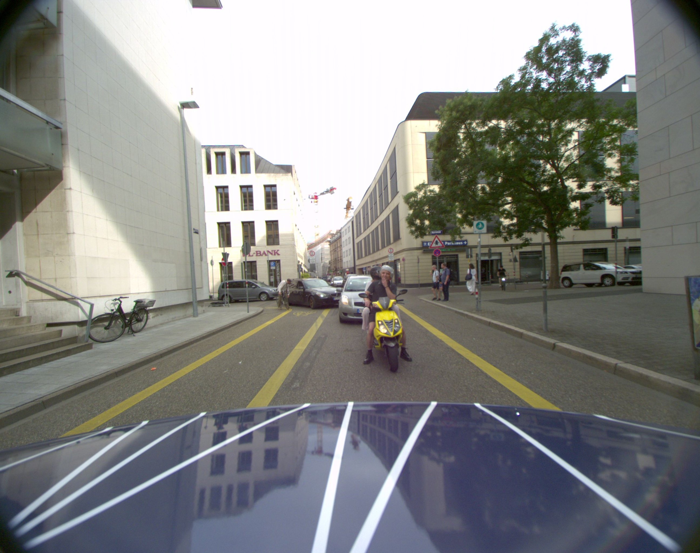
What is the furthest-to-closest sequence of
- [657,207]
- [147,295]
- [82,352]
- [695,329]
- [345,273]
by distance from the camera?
[345,273]
[657,207]
[147,295]
[82,352]
[695,329]

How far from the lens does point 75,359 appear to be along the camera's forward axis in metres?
5.15

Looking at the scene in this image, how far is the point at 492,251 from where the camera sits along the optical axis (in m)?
25.1

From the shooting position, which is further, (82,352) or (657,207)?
(657,207)

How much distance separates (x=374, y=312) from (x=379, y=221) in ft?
123

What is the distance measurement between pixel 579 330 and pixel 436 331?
10.2 feet

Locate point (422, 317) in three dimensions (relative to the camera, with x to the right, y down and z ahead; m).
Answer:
(2.65, 1.40, 9.11)

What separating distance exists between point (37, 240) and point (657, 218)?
1832 centimetres

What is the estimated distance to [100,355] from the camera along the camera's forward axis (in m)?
5.59

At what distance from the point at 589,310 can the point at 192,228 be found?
1477 centimetres

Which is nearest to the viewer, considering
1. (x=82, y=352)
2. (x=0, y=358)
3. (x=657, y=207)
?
(x=0, y=358)

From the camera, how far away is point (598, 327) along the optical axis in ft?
18.7

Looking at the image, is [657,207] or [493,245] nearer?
[657,207]

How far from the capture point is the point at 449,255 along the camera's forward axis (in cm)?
2650

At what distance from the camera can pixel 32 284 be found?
218 inches

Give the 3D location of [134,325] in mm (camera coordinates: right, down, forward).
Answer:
(-6177, 1323, 6984)

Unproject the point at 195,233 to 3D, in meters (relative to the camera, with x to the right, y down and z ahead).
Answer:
(-6.78, -1.99, 10.67)

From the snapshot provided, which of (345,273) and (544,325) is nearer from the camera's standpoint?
(544,325)

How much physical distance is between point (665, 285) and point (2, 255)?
19.1 metres

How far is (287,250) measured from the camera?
25.3m

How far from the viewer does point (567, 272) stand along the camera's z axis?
669 inches

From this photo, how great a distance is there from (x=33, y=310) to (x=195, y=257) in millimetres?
5427

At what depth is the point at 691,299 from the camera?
286 cm
